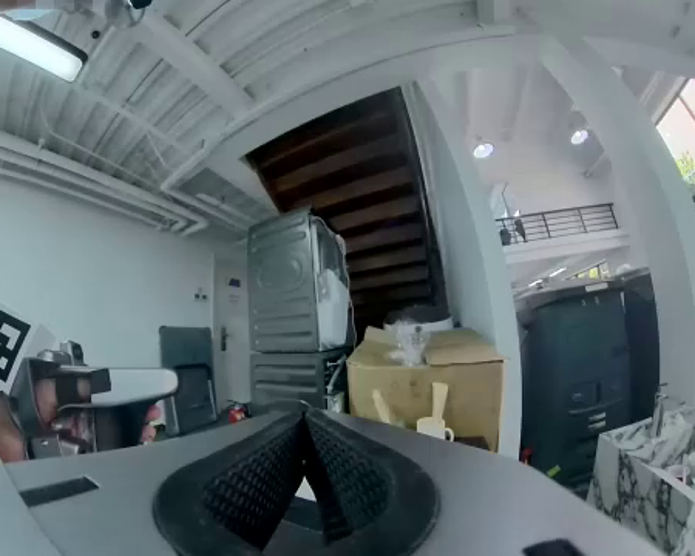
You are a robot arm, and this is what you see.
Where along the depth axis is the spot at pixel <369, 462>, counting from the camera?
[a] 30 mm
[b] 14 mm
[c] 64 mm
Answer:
c
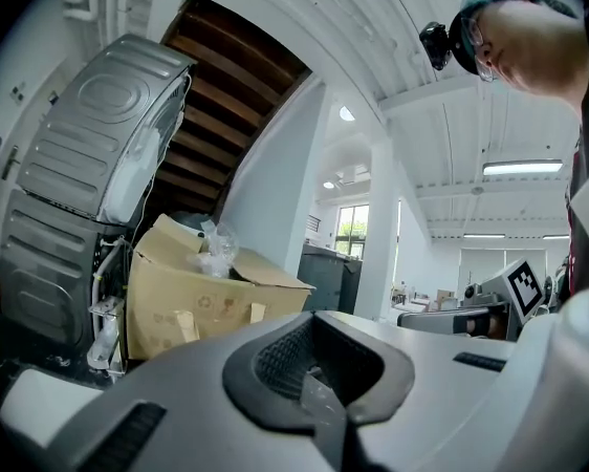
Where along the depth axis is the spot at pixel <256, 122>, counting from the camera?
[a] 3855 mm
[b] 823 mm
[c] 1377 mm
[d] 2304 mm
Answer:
c
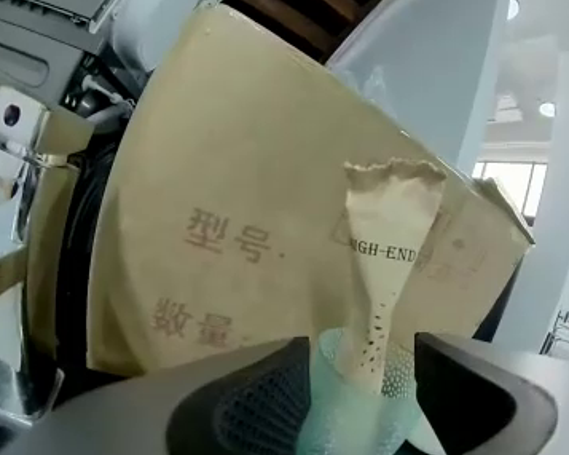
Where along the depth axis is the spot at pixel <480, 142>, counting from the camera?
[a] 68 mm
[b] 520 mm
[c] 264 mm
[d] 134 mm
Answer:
b
